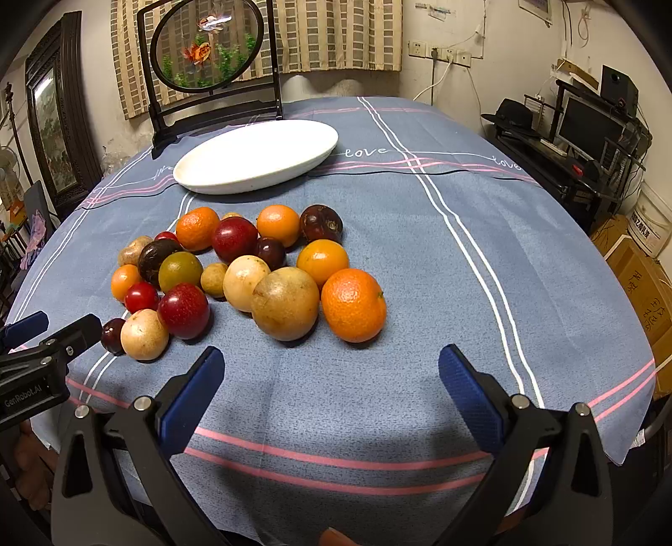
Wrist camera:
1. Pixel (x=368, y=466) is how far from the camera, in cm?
The camera is 10.2 centimeters from pixel (x=368, y=466).
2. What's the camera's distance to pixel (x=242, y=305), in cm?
Approximately 16.5 centimeters.
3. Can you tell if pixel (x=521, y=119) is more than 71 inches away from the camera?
No
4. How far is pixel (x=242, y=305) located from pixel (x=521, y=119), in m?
That's roughly 1.366 meters.
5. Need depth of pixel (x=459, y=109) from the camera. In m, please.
Depth: 1.034 meters.
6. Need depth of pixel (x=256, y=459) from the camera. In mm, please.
Pixel (x=256, y=459) sits about 105 millimeters away.
